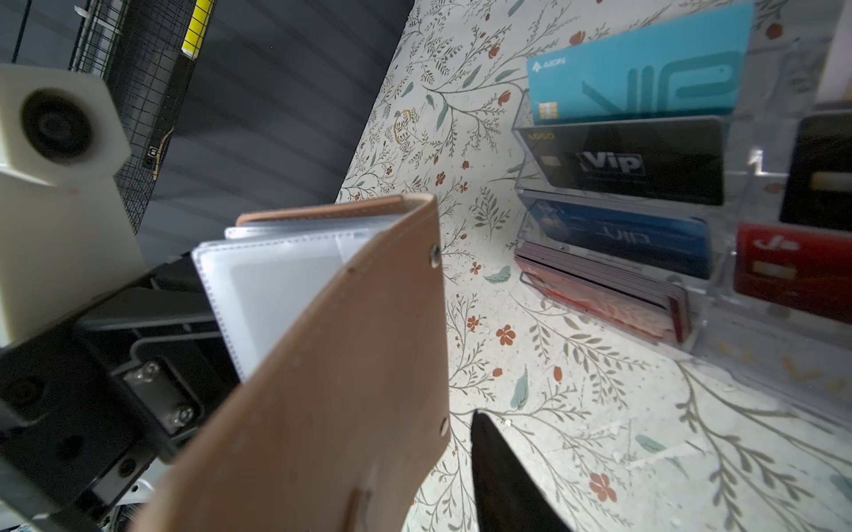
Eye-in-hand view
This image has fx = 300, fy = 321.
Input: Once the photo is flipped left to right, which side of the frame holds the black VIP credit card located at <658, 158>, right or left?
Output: Left
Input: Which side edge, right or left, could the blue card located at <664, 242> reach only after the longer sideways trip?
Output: Left
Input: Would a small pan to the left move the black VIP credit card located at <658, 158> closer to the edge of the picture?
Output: Yes
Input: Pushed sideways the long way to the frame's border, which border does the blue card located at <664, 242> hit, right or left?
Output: Left
